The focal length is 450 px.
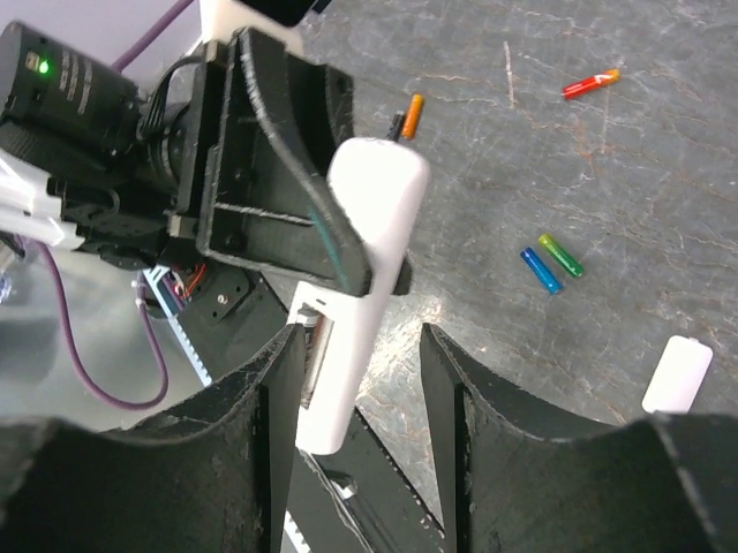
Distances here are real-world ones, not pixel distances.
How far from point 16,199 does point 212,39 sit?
19.3 cm

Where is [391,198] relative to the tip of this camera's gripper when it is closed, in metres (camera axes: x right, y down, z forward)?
(0.012, -0.048, 0.025)

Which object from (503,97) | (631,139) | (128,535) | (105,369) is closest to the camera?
(128,535)

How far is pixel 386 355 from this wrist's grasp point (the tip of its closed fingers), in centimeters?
27.3

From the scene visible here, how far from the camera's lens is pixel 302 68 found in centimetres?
22.0

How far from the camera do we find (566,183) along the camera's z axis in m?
0.375

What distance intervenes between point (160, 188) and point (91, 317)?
40.9cm

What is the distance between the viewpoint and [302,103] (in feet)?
0.727

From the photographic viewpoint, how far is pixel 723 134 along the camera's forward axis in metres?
0.335

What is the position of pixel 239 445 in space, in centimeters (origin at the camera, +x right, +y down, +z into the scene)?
(-2.0, 2.7, 7.2)

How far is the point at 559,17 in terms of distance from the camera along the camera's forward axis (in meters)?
0.401

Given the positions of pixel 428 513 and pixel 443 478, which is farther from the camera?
pixel 428 513

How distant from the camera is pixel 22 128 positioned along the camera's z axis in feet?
0.689

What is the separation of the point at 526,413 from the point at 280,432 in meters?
0.058

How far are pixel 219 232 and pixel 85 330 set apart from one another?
1.659ft

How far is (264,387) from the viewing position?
0.302ft

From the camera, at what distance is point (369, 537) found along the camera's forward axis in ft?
1.285

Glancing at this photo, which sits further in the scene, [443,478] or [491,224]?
[491,224]

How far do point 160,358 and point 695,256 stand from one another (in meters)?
0.513

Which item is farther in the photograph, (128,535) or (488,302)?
(488,302)

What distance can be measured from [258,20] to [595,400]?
33.7cm

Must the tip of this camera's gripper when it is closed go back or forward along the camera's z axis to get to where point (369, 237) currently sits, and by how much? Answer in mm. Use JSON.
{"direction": "forward", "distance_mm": 28}

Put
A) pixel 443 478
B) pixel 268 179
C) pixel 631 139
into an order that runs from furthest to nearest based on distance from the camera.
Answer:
pixel 631 139
pixel 268 179
pixel 443 478

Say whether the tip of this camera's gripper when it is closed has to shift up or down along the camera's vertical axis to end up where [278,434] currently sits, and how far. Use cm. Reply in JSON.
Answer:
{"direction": "down", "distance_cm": 1.8}

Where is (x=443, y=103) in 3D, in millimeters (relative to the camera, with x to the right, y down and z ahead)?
(74, -168, 434)

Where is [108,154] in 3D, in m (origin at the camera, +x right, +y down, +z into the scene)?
(-0.142, -0.068, 0.247)

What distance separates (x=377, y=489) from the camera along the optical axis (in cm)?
39.7
